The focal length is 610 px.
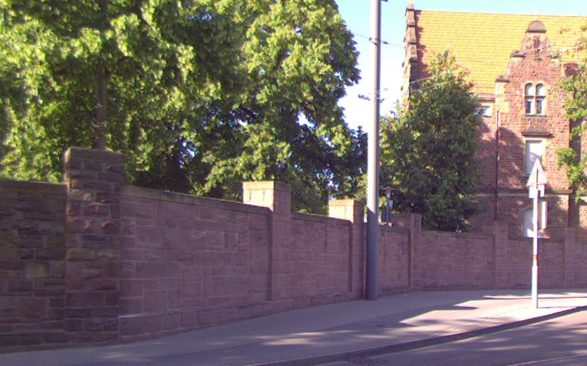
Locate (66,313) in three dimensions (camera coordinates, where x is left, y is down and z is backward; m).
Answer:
(3.22, 1.82, -9.14)

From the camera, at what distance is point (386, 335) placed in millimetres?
9909

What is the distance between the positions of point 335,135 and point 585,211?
21495 mm

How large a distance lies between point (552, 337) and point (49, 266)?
831 centimetres

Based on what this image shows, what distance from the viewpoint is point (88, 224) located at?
936 centimetres

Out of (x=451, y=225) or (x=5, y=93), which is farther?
(x=451, y=225)

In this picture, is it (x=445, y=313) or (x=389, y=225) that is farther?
(x=389, y=225)

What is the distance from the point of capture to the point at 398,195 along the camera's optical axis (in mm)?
26379

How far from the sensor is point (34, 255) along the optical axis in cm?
910

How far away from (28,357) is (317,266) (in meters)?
7.83

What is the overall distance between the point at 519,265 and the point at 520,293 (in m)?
5.32

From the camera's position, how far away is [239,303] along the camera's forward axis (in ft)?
39.2

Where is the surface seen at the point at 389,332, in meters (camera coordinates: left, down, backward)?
(-1.65, 2.48, -10.26)

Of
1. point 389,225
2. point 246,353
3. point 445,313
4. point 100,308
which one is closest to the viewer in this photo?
point 246,353

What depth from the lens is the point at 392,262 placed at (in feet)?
64.2

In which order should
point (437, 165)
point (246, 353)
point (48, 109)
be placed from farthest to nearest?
point (437, 165)
point (48, 109)
point (246, 353)

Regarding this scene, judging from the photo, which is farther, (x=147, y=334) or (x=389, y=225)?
(x=389, y=225)

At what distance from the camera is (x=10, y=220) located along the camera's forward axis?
29.6 ft

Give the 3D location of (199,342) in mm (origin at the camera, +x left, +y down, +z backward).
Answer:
(1363, 2256, -9064)

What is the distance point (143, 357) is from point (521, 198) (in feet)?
126

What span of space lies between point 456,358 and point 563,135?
37890 millimetres

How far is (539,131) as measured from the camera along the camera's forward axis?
42.1 meters

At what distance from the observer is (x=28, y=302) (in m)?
8.99
